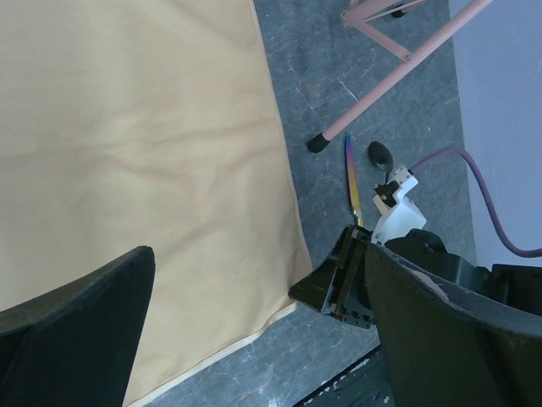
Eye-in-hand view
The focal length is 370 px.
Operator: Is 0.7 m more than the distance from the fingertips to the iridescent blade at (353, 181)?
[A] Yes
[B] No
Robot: [A] Yes
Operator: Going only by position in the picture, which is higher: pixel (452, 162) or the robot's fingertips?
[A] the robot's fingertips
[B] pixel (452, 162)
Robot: [B] pixel (452, 162)
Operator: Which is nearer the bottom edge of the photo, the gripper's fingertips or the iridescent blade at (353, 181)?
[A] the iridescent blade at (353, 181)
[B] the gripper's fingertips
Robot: [B] the gripper's fingertips
